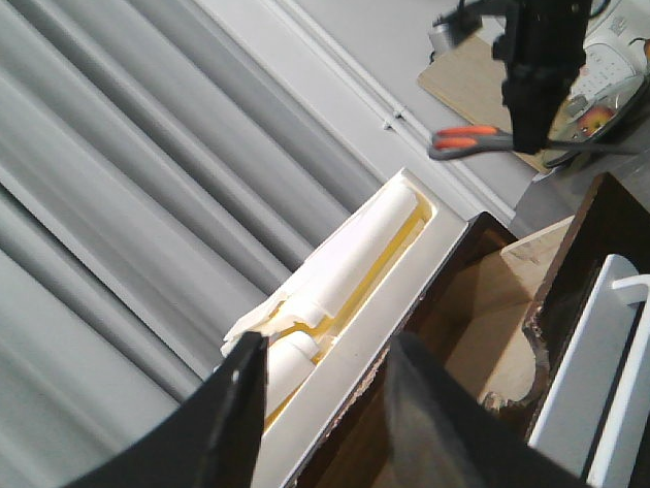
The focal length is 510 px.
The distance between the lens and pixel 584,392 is 9.5 inches.
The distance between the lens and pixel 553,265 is 11.1 inches.
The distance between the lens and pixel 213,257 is 34.3 inches.
